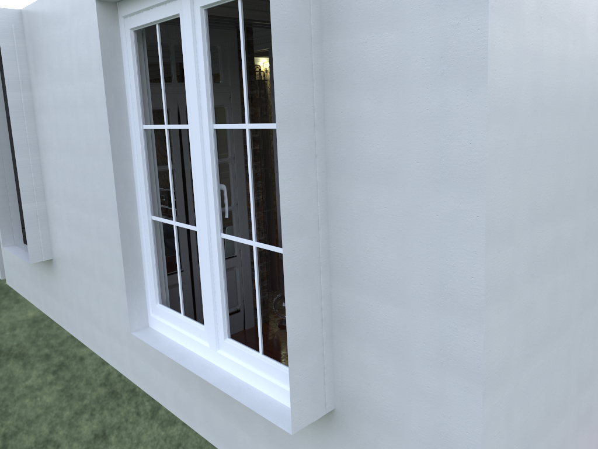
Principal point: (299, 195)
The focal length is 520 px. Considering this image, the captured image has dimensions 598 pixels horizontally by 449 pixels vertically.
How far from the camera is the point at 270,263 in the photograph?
194 inches

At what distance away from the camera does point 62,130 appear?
14.2 feet

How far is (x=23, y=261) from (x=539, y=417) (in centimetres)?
550

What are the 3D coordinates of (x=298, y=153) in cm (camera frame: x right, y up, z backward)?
(0, 17, -203)

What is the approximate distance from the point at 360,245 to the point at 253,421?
4.55 feet

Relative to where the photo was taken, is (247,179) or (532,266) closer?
(532,266)

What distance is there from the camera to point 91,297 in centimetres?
439

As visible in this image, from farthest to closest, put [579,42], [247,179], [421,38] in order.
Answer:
1. [247,179]
2. [579,42]
3. [421,38]

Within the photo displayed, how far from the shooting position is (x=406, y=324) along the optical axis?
6.43 feet

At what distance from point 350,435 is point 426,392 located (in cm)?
53

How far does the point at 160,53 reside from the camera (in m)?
2.80

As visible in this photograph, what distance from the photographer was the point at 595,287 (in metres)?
2.51

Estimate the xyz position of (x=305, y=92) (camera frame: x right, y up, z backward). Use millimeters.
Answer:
(24, 405, -2024)

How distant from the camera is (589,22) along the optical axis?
2.13m

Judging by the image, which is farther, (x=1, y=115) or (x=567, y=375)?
(x=1, y=115)

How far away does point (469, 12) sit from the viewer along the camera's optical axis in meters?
1.60

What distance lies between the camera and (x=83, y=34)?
3.72 m

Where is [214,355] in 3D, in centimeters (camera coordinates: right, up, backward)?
(-45, -85, -277)

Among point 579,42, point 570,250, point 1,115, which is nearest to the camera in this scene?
point 579,42

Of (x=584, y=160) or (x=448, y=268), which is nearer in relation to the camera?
(x=448, y=268)

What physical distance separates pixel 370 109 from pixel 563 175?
0.85 meters

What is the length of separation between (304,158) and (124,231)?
158 centimetres

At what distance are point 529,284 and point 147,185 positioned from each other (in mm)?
2167
